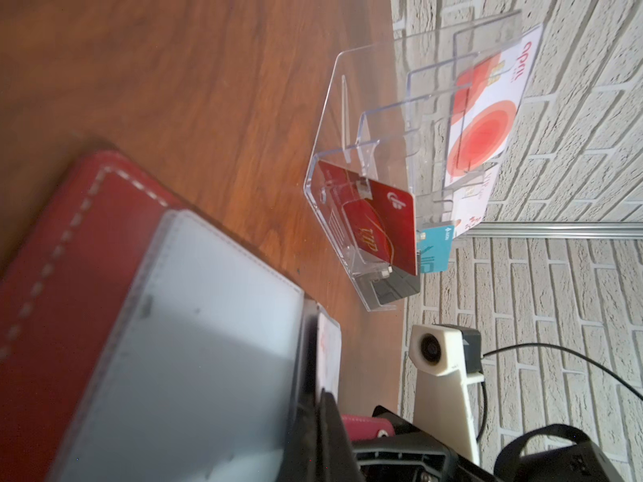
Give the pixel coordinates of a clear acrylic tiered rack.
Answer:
(332,137)

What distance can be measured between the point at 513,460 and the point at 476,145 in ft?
0.770

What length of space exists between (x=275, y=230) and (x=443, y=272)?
0.841 metres

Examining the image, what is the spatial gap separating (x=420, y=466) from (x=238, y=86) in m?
0.208

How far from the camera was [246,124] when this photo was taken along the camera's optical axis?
9.2 cm

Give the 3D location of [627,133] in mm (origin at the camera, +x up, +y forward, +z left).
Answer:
(186, 510, -564)

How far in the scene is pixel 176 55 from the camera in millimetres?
66

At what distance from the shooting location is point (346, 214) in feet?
0.519

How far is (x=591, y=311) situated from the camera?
691 mm

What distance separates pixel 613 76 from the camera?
1.425 ft

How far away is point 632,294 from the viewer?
2.230 ft

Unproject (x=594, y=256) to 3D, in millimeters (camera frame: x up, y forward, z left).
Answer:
(-39, 738, -741)

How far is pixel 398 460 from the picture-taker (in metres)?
0.156

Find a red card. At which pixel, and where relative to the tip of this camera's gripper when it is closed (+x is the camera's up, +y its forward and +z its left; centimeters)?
[374,225], offset (6.2, 6.5, -3.2)

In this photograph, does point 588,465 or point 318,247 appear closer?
point 318,247

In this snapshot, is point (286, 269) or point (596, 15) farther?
point (596, 15)

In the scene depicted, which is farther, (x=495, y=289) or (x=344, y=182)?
(x=495, y=289)

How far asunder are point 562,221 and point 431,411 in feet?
2.725

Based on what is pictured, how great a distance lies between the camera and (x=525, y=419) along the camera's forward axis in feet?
2.117
